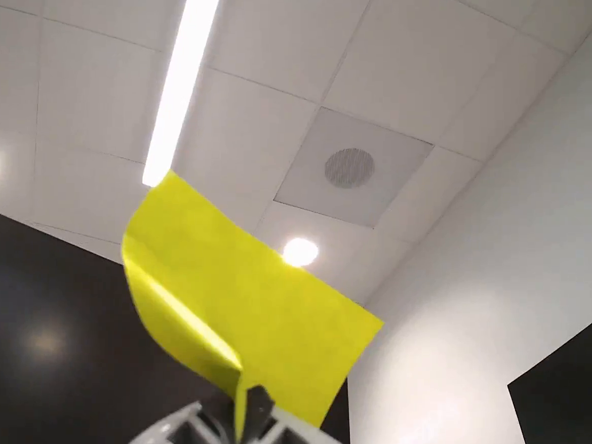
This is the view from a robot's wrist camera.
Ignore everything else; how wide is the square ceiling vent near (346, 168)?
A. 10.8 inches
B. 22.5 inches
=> B.
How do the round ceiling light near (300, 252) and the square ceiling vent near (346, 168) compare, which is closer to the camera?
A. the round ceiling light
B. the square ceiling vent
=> B.
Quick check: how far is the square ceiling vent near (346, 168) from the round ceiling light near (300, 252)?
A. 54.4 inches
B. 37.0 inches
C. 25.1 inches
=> C.
